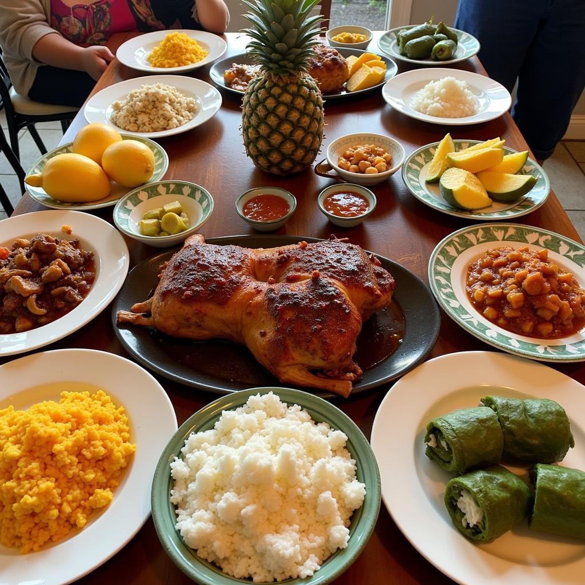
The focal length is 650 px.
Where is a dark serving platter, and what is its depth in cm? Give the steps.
Pixel: (240, 361)
Edges: (116, 333), (437, 331)
Span in pixels = sqrt((437 - 116)^2 + (333 - 331)^2) = 321 px
True span ≈ 41.8 cm
Distance = focal length * true span / span in pixels = 650 * 41.8 / 321 = 84.6 cm
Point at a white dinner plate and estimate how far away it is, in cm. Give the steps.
Pixel: (179, 81)
Edges: (85, 104), (220, 98)
Span in pixels = sqrt((220 - 85)^2 + (104 - 98)^2) = 135 px
True span ≈ 27.1 cm
Distance = focal length * true span / span in pixels = 650 * 27.1 / 135 = 130.5 cm
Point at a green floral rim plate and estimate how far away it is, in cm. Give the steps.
Pixel: (484, 215)
Edges: (403, 175), (545, 199)
Span in pixels = sqrt((545 - 403)^2 + (199 - 175)^2) = 144 px
True span ≈ 23.2 cm
Distance = focal length * true span / span in pixels = 650 * 23.2 / 144 = 104.7 cm
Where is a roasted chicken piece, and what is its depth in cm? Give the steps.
Pixel: (272, 305)
Edges: (120, 312), (387, 305)
Span in pixels = sqrt((387 - 120)^2 + (312 - 305)^2) = 267 px
True span ≈ 34.4 cm
Distance = focal length * true span / span in pixels = 650 * 34.4 / 267 = 83.7 cm
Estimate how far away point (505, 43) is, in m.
1.603
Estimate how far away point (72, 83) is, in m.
1.549
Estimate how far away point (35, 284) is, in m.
0.894
